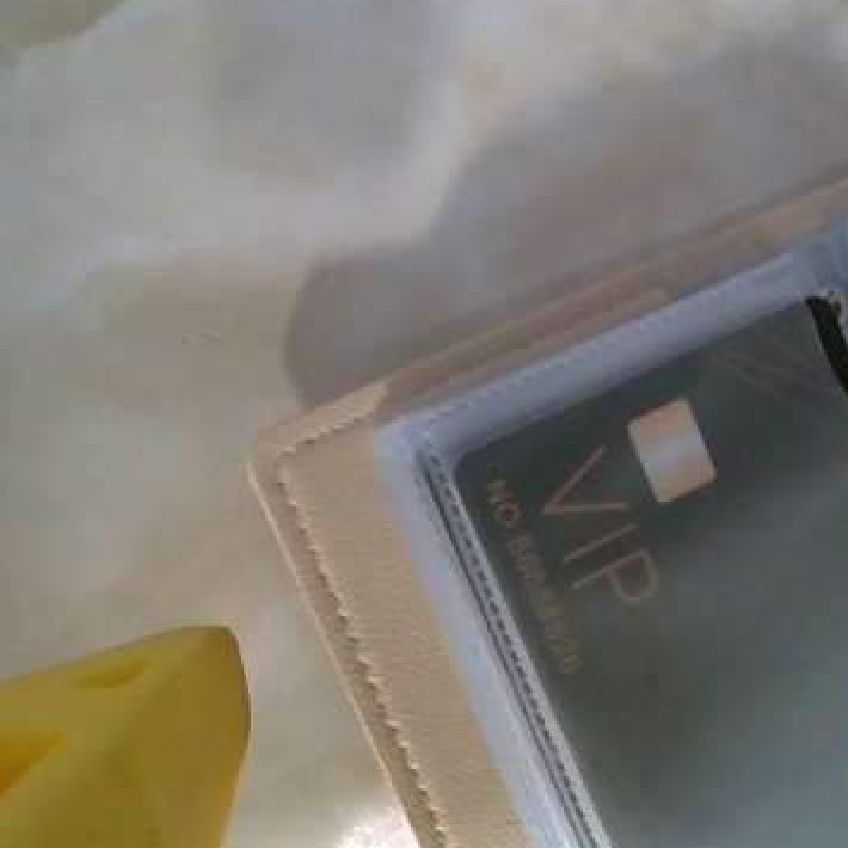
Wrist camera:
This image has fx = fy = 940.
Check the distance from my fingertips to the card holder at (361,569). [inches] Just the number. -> 1.5
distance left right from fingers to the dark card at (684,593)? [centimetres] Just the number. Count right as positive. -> 1.6
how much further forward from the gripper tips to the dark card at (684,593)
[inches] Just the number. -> 0.9
